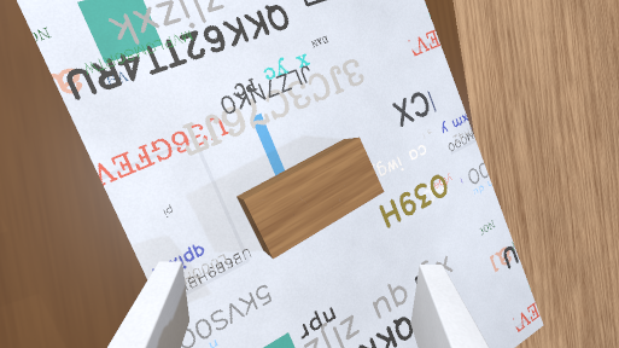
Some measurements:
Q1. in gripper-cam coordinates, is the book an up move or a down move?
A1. The gripper, to aim squarely at the book, must move in the image up.

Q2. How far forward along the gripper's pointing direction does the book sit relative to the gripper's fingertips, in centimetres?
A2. The book lies ahead of the gripper tips, along the gripper axis, by 5.7 cm.

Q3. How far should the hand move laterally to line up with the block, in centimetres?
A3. Compared with the fingertips, the block sits off to the side by 0.3 cm to the right.

